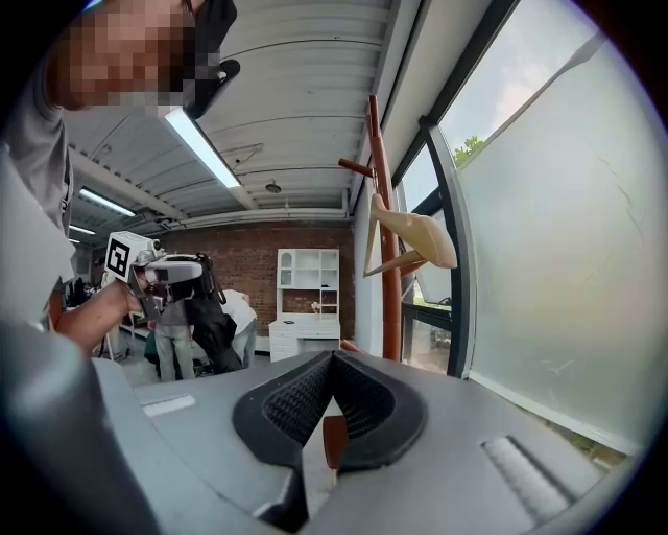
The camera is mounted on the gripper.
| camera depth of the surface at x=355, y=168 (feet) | 1.0 |
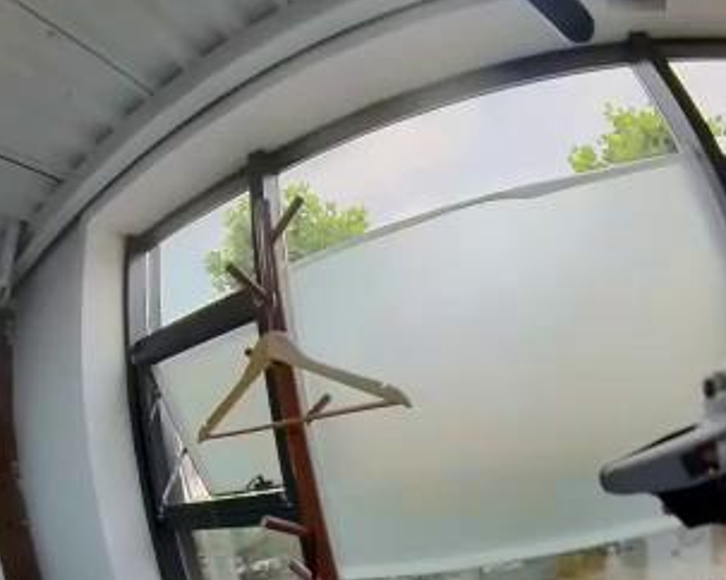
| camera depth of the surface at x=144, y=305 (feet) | 6.3 |
